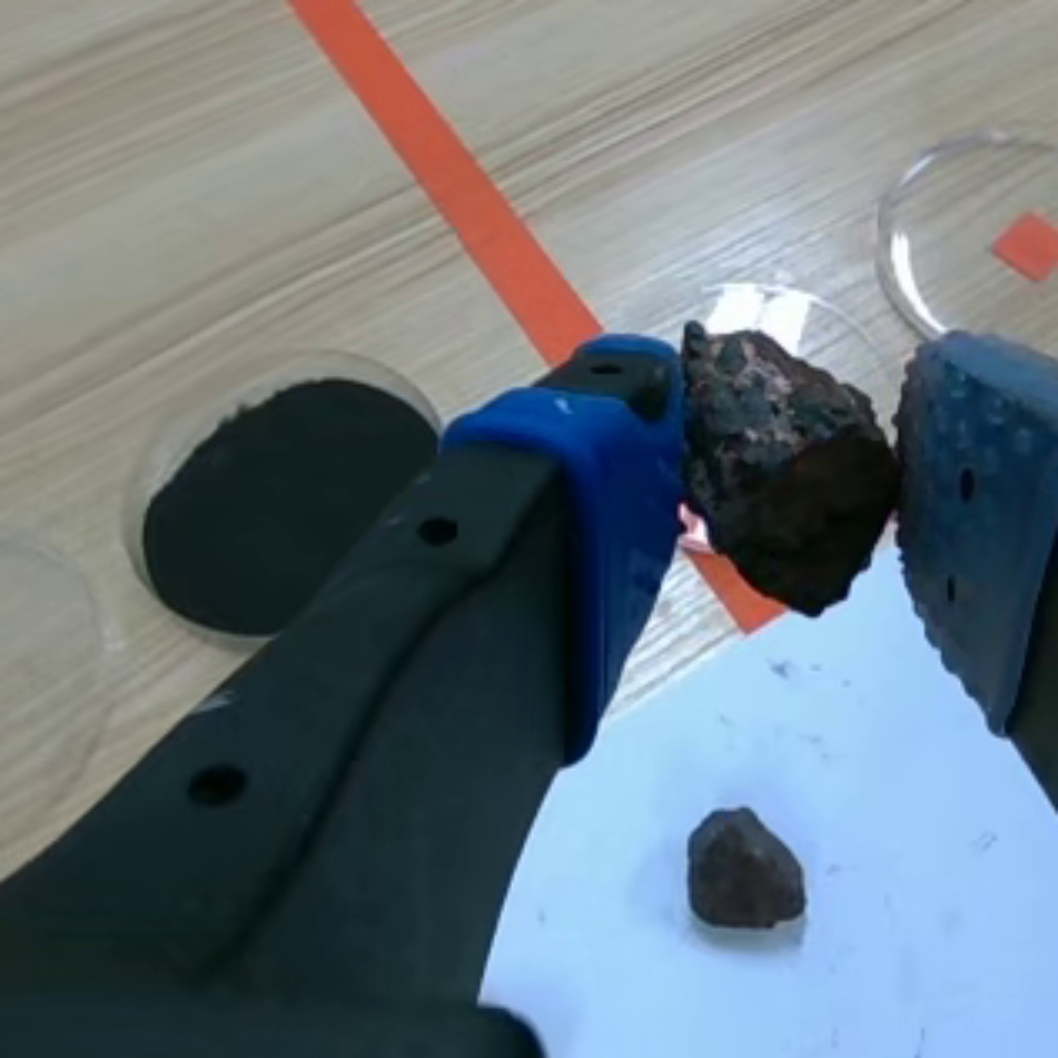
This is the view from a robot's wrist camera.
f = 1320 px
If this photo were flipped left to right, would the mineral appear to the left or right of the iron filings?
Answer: left
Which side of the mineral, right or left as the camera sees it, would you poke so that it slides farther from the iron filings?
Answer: left
